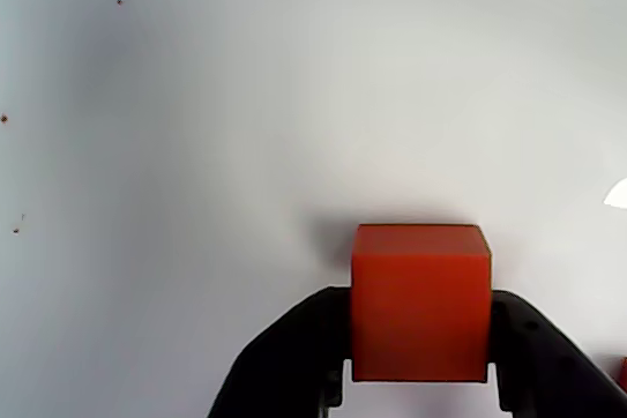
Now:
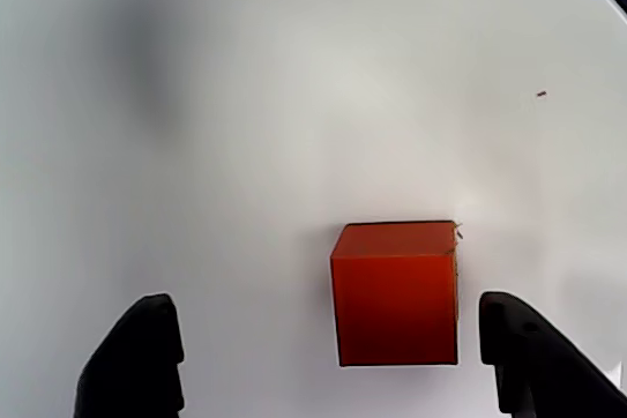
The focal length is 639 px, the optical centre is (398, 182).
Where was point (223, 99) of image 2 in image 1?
[548, 195]
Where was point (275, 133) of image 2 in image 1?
[594, 248]
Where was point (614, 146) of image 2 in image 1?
out of view
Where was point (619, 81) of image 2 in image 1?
out of view
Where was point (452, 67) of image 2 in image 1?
out of view
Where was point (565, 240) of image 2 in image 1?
out of view
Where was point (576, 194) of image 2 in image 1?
out of view
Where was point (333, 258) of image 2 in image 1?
moved
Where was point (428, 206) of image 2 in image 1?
out of view
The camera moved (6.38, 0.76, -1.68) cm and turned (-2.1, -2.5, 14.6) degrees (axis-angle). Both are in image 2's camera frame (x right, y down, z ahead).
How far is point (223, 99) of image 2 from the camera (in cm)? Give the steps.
In image 1: (548, 195)
Lens distortion: too large to triangulate
Depth ≈ 12.1 cm
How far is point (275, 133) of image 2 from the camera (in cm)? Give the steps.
In image 1: (594, 248)
Lens distortion: too large to triangulate
Depth ≈ 12.1 cm
